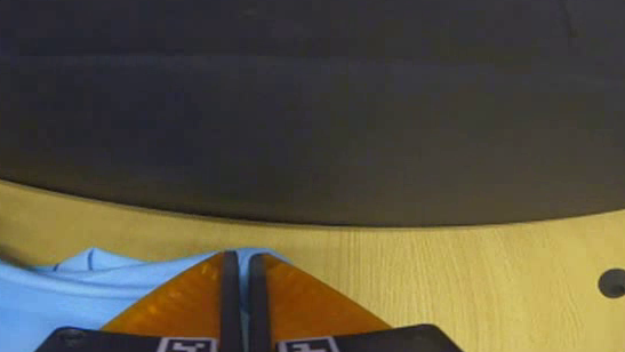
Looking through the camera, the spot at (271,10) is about 146 mm away.
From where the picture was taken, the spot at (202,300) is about 103 mm away.
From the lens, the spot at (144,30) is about 150 mm away.
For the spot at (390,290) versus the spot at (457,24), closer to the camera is the spot at (457,24).
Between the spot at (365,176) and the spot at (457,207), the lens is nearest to the spot at (365,176).
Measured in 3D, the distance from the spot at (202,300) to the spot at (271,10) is 143 mm.
